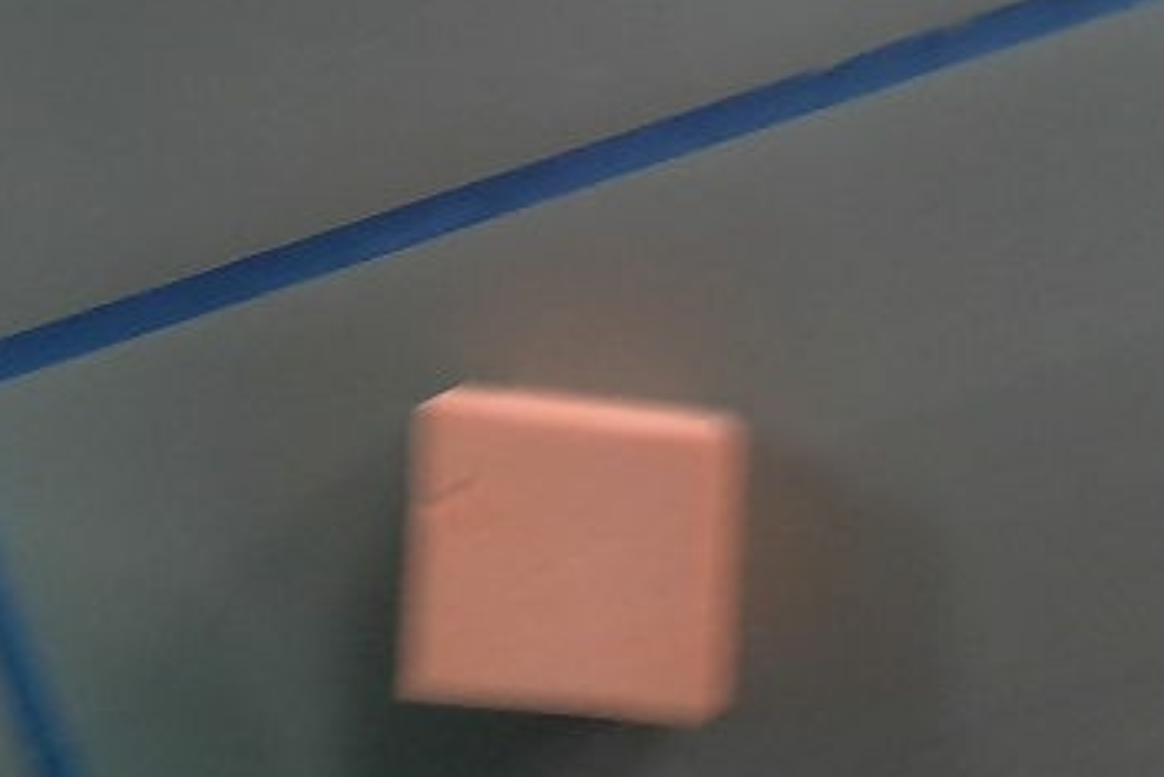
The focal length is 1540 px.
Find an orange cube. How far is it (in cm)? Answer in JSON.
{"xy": [573, 520], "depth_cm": 31.0}
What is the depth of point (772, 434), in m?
0.37
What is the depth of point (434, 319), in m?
0.37
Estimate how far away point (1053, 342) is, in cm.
36.7
